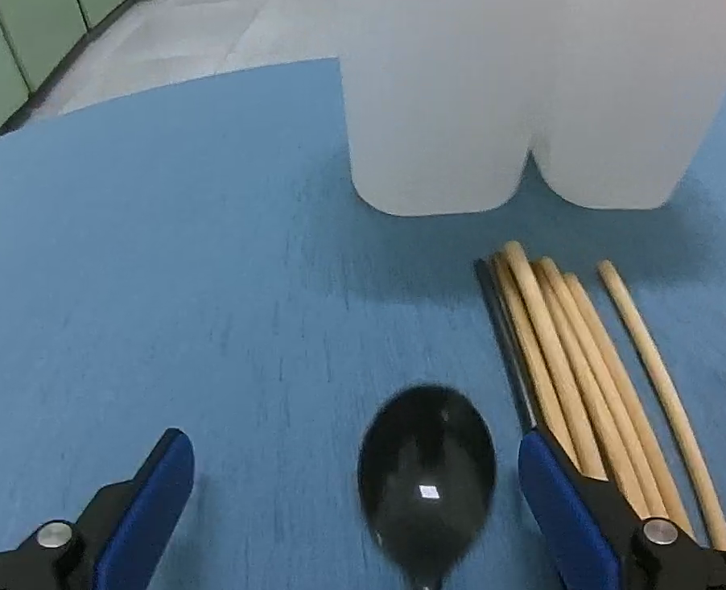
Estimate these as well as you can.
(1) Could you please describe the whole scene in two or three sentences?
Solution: A gripper with two blue-padded fingers is positioned over a blue surface, with a shiny black spoon between its fingers. To the right lies a group of thin light-brown sticks along with one dark stick. Behind them stand two white, rounded-bottom container shapes side by side, and a pale floor is visible in the top left corner.
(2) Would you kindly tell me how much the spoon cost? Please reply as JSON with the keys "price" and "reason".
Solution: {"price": null, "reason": "The photo doesn't show what the spoon cost, so I can't tell."}
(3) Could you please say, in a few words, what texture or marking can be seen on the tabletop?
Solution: Faint, darker grain-like streaks
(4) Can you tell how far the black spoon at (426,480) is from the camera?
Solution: 4.4 inches
